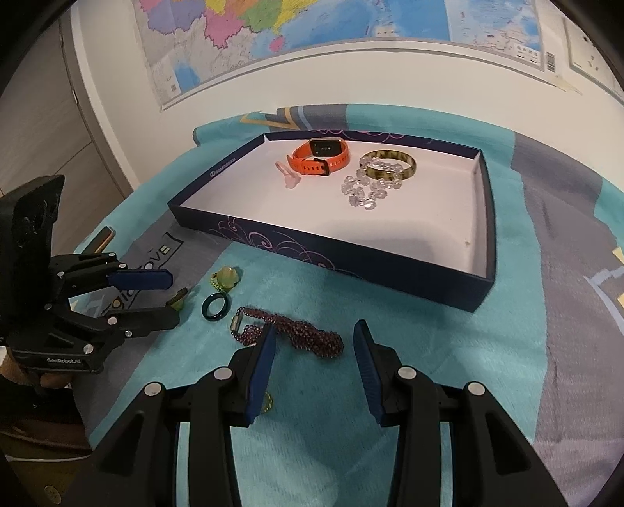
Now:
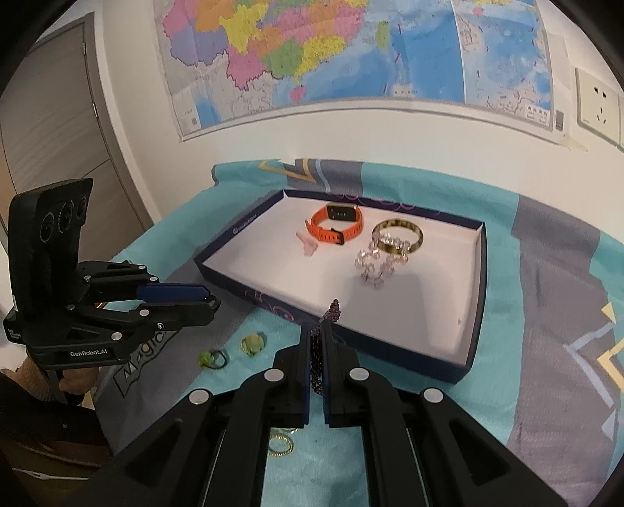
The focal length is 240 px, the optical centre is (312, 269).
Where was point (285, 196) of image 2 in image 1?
[266, 140]
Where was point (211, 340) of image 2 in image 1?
[183, 283]
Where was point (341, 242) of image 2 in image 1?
[326, 173]
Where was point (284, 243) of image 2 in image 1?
[265, 180]
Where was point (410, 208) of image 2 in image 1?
[400, 138]
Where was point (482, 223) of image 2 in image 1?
[479, 151]
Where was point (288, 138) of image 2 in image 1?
[269, 89]
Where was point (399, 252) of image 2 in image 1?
[390, 177]
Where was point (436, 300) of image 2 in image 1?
[437, 221]
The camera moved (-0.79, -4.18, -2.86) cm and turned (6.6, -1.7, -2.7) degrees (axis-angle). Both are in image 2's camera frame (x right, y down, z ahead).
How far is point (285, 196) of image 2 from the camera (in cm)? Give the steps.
Match in image 1: (266, 140)
Lens distortion: too large to triangulate
Estimated depth: about 36.8 cm
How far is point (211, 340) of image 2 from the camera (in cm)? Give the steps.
Match in image 1: (183, 283)
Lens distortion: too large to triangulate
Estimated depth: about 21.3 cm
